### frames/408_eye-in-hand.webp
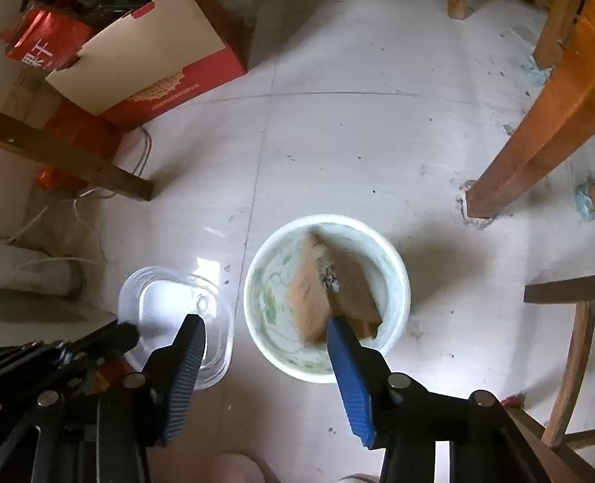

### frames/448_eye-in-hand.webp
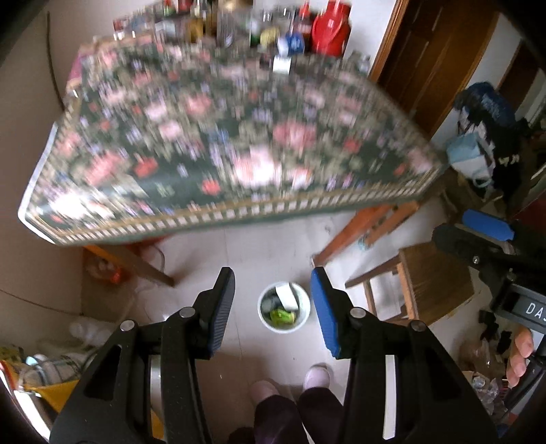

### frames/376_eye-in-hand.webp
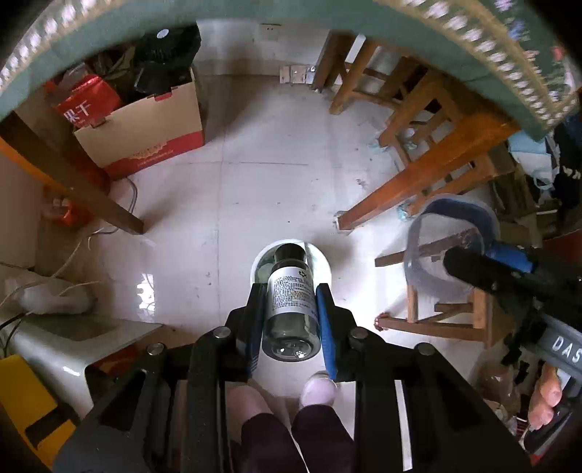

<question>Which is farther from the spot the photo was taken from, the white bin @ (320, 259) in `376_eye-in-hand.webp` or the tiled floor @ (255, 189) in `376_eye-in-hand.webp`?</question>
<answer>It would be the tiled floor.</answer>
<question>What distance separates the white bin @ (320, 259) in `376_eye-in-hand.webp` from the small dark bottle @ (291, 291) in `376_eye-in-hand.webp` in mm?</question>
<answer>That's roughly 418 millimetres.</answer>
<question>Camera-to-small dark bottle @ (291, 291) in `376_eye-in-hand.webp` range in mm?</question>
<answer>Somewhere near 106 millimetres.</answer>
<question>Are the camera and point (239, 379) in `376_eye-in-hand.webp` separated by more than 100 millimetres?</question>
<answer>no</answer>
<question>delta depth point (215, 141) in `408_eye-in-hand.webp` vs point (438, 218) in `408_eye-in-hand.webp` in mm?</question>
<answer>I'd say 130 millimetres.</answer>
